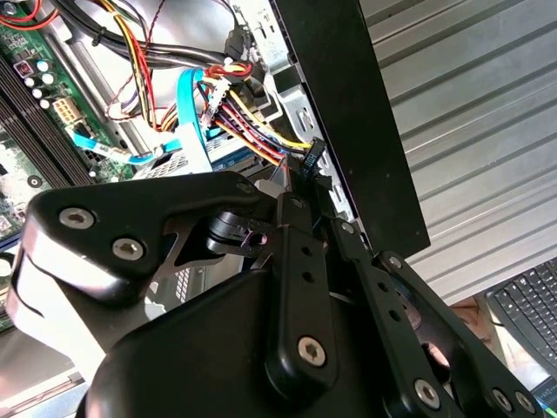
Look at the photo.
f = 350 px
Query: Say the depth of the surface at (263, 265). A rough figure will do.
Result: Around 9 cm
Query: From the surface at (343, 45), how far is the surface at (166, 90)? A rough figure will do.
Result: Around 20 cm
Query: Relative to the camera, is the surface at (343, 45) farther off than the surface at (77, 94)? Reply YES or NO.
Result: NO
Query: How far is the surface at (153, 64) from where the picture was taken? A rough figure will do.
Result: Around 26 cm
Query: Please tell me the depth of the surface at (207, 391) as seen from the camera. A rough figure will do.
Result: Around 6 cm
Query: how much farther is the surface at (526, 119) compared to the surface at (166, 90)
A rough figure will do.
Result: Around 8 cm
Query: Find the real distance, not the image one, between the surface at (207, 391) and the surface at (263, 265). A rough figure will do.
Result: Around 4 cm
